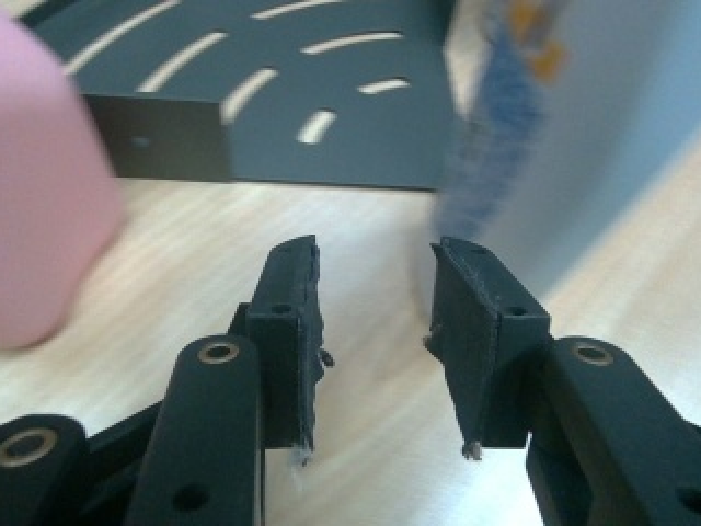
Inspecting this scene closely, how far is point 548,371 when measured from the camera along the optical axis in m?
0.073

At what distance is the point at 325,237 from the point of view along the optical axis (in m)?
0.183

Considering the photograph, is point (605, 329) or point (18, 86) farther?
point (605, 329)

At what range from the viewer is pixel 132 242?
17.3 cm

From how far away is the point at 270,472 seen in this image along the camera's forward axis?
13.6 centimetres

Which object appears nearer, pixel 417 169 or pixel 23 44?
pixel 23 44

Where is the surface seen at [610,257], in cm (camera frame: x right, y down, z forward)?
(10.4, -0.2, 19.3)

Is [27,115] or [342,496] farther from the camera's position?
[342,496]

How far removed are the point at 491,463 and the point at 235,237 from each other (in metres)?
0.116

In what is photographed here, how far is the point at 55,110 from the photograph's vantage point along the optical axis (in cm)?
12.3

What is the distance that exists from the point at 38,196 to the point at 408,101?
16.5 centimetres

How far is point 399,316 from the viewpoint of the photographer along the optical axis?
169 millimetres

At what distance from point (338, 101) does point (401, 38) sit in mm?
65

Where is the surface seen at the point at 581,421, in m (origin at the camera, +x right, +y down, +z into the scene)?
(0.030, 0.020, 0.062)

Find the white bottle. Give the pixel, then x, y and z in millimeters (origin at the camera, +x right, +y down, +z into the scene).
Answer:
[592, 121], at (44, -26, 87)

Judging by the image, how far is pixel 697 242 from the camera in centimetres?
20.3

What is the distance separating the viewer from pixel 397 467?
5.56 inches

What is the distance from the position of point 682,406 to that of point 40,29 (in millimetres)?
318
